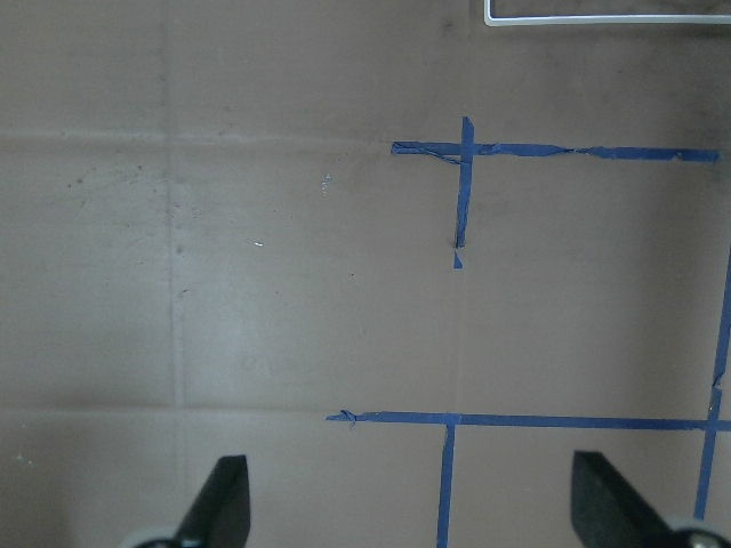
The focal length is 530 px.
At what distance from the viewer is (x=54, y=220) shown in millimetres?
460

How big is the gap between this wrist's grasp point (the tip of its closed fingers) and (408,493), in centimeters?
37.0

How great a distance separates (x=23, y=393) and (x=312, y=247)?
0.299 metres

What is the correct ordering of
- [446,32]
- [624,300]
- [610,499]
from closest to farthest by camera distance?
[610,499] < [446,32] < [624,300]

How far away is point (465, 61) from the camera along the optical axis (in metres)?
0.439

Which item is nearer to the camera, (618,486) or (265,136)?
(618,486)

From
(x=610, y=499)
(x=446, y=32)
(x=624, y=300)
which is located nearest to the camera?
(x=610, y=499)

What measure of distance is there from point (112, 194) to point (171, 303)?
10.6 cm

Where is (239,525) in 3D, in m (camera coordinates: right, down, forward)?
(-0.033, 0.064, 0.135)

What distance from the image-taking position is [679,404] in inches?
19.04

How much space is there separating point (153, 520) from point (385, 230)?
35.2cm

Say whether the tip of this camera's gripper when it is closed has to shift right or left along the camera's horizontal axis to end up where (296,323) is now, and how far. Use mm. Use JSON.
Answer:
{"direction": "left", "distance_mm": 75}

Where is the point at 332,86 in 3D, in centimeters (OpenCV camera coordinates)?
(-2.9, -15.6, 44.2)

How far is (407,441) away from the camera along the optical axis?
49.0 centimetres

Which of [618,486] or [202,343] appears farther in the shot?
[202,343]

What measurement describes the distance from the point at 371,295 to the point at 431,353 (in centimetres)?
7.5

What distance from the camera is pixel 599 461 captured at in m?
0.137

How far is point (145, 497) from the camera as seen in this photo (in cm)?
50.0

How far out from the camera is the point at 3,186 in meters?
0.456

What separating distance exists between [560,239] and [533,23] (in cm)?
17.9

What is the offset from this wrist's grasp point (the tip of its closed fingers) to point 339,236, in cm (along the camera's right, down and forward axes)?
(-3.6, -9.0, 30.1)

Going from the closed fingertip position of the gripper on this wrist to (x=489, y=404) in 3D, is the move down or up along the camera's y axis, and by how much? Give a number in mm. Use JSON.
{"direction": "down", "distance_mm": 62}

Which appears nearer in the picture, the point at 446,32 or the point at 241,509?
the point at 241,509

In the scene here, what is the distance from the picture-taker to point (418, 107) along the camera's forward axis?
44.5cm

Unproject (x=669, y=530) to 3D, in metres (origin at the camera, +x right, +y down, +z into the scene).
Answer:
(0.064, 0.054, 0.111)

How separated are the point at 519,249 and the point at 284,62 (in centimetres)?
25.4

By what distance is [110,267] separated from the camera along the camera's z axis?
46.6cm
